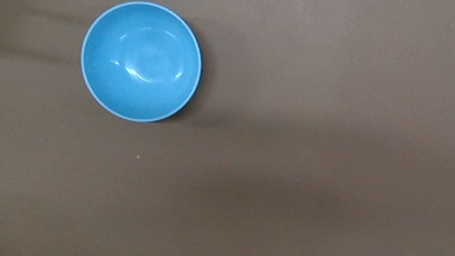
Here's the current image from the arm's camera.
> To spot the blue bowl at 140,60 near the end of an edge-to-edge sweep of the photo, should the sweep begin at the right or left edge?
right
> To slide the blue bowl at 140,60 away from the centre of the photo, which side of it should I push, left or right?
right
